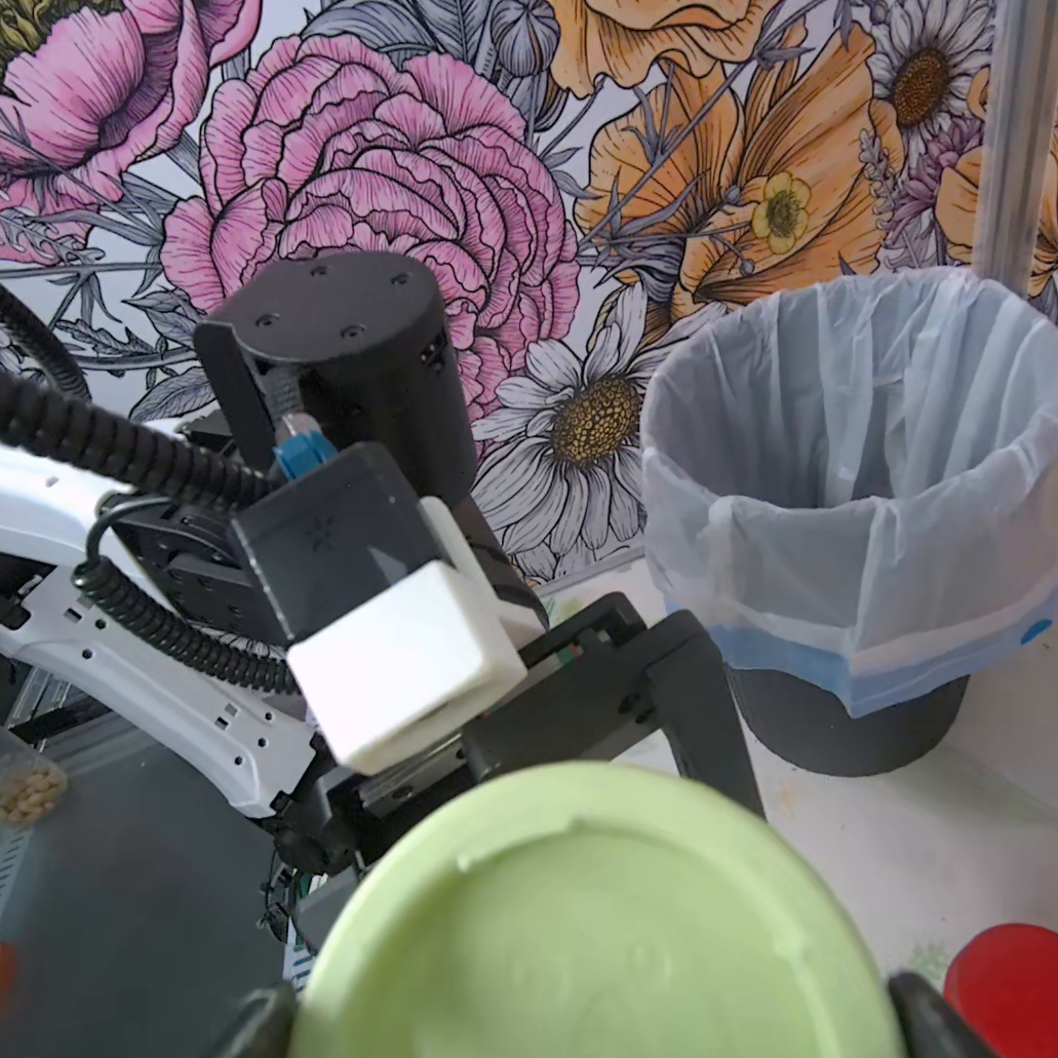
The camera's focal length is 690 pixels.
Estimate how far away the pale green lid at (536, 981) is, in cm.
8.1
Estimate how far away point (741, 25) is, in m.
0.54
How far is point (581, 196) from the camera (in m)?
0.59
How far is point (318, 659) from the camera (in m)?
0.12
